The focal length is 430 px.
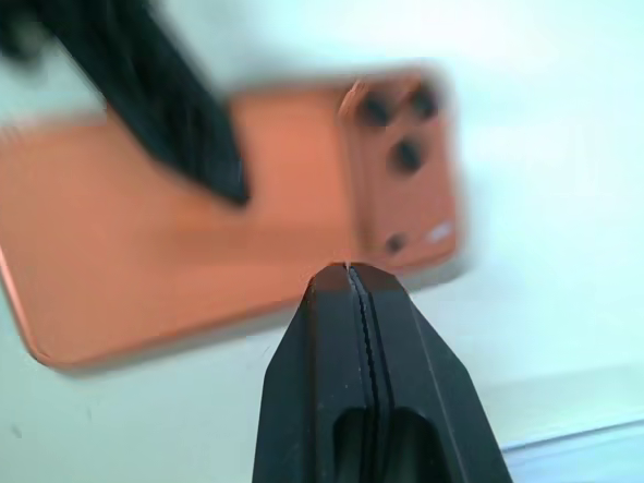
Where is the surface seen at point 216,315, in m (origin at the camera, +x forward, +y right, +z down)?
(0.155, -0.038, 0.027)

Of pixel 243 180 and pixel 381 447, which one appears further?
pixel 243 180

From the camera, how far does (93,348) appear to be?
5.72 inches

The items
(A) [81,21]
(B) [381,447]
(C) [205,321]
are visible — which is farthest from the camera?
(C) [205,321]

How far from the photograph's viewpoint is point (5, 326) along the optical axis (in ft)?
0.472

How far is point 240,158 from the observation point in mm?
145

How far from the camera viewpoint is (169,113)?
5.09 inches

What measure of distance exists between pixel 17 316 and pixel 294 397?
12.9 cm

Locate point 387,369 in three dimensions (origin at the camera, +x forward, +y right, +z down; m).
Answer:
(0.062, 0.009, 0.018)

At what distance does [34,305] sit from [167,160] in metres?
0.070

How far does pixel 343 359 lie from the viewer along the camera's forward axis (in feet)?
0.209

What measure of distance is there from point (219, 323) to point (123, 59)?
91 millimetres

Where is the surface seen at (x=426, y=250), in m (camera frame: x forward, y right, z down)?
(0.181, 0.044, 0.004)

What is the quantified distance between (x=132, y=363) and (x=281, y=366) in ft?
0.344

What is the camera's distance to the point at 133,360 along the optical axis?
0.149 metres

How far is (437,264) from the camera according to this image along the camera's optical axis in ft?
0.616

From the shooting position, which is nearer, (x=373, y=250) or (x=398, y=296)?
(x=398, y=296)

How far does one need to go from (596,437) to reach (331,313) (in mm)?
160

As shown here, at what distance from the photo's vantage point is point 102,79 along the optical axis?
0.120 meters

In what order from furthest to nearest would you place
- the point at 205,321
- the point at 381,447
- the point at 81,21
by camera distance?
the point at 205,321, the point at 81,21, the point at 381,447

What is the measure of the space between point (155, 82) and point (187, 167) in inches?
1.04

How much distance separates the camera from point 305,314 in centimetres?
7.5

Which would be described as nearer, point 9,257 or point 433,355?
point 433,355
